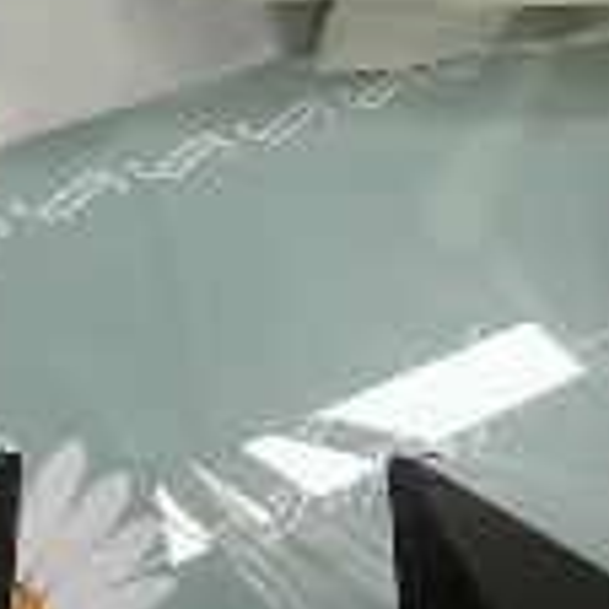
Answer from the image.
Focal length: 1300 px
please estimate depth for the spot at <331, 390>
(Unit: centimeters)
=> 39.6 cm
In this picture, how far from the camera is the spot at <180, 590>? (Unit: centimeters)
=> 38.1 cm
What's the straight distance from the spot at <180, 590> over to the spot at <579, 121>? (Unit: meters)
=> 0.198 m
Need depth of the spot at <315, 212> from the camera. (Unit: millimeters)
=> 377 mm
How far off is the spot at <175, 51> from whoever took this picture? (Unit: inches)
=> 13.3 in
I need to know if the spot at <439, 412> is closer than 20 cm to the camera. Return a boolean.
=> false
